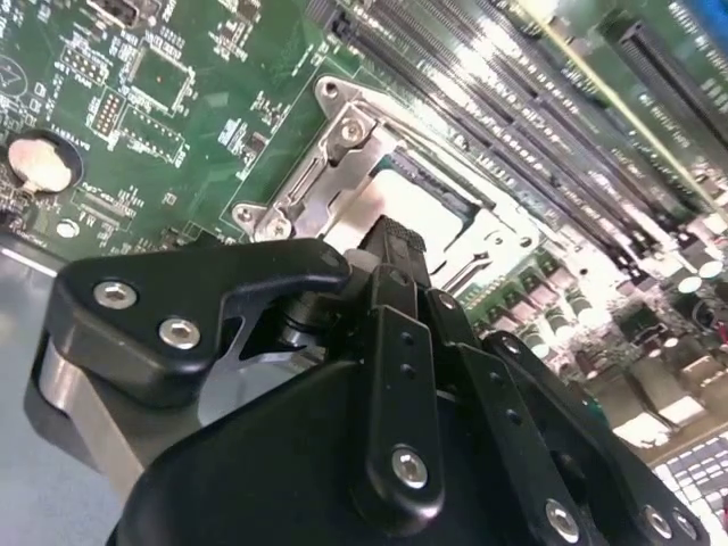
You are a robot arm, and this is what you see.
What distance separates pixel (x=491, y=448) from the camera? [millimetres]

approximately 77 mm

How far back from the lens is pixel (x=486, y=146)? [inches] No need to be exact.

approximately 6 in

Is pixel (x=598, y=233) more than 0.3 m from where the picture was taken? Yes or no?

no

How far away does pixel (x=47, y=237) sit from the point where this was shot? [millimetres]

approximately 177 mm

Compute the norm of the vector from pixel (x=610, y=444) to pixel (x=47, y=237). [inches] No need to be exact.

approximately 8 in

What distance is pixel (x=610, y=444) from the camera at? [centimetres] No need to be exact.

approximately 10 cm

